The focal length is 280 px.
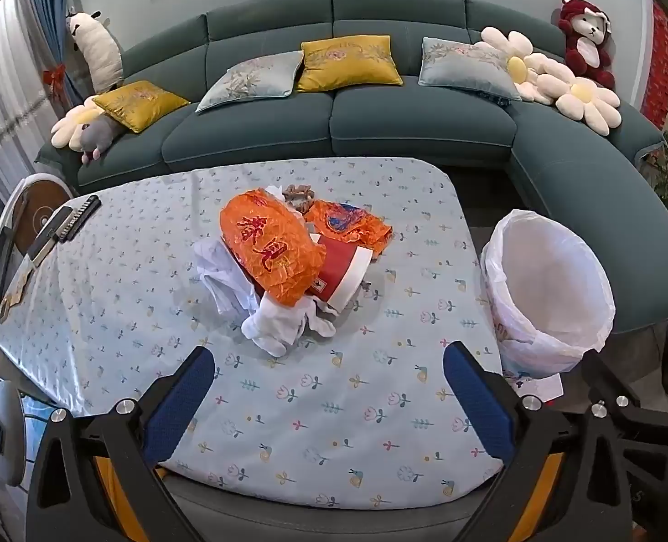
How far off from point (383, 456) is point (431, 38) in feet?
5.223

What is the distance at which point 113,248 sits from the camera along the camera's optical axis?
462 millimetres

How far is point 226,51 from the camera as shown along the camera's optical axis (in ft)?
3.581

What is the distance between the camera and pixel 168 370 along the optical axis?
1.006 feet

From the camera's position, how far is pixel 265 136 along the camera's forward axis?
0.899 meters

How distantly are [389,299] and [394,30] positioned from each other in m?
1.405

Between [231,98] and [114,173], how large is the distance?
670mm

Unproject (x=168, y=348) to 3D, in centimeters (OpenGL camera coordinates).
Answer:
(-22.6, -10.8, -32.7)

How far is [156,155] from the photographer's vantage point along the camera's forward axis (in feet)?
3.099

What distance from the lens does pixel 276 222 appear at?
0.302 meters

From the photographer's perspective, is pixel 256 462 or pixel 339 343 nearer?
pixel 256 462

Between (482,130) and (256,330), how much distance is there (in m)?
0.983

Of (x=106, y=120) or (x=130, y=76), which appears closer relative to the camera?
(x=106, y=120)

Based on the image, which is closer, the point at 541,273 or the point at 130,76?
the point at 541,273

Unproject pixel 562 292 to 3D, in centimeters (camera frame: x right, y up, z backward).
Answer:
(44.1, -4.4, -40.7)

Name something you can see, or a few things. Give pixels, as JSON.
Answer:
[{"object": "red plush monkey", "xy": [588, 41]}]

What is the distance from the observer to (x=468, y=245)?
15.40 inches

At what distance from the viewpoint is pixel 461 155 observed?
0.904 metres
